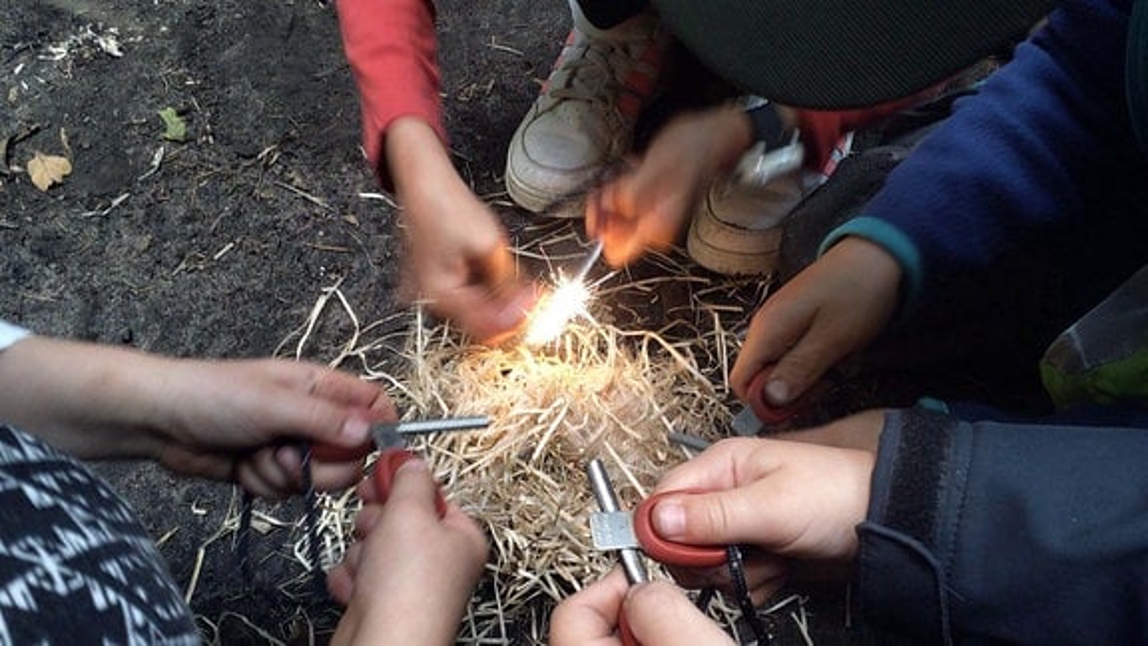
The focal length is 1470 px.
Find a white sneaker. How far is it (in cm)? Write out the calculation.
Pixel: (748, 212)
Edges: (708, 268), (798, 142)
Apparent size = √((798 − 708)² + (268 − 142)²) = 155 px
Real size ≈ 11.0 cm
Depth = focal length × real size / apparent size = 1470 × 11.0 / 155 = 104.3 cm
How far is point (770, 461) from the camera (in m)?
0.778
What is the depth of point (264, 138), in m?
1.133
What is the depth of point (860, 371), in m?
1.033
